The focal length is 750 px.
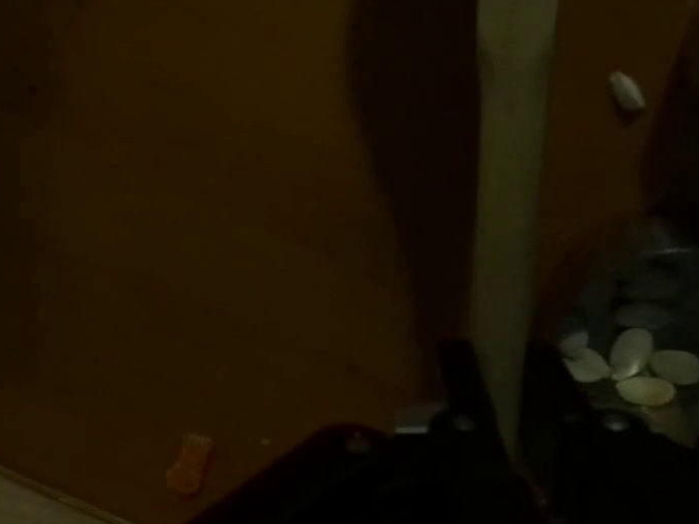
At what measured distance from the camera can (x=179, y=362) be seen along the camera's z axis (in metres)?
0.274

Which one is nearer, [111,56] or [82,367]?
[111,56]

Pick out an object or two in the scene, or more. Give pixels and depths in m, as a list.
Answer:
- wooden spoon [513,128]: 0.146 m

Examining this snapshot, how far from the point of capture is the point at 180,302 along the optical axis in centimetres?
26.4

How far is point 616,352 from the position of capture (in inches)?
9.18

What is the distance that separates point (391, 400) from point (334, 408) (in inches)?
0.85

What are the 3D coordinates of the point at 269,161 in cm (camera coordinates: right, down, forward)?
(-2.5, -3.2, 23.8)

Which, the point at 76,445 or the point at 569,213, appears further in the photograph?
the point at 76,445

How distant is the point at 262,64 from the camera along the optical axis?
0.745 ft

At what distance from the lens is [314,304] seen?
0.838ft

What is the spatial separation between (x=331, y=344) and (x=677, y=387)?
0.115 meters

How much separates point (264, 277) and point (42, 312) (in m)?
0.087

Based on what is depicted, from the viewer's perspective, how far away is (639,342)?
0.231m

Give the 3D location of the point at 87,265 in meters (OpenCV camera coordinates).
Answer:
(-0.092, 0.001, 0.264)

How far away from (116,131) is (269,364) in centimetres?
9.4

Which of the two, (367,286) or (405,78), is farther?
(367,286)

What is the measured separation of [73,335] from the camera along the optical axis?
0.909 ft

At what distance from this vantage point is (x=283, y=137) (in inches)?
9.24
